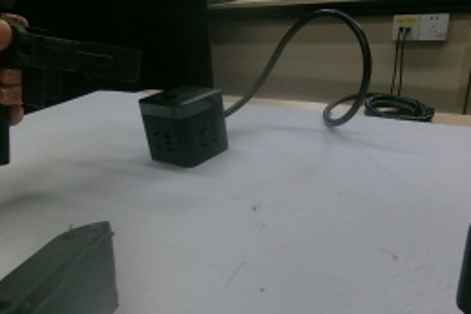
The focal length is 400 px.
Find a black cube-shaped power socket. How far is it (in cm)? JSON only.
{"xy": [183, 112], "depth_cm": 33.1}
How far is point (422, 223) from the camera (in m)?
0.249
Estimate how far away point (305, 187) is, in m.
0.304
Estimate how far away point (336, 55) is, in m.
1.543
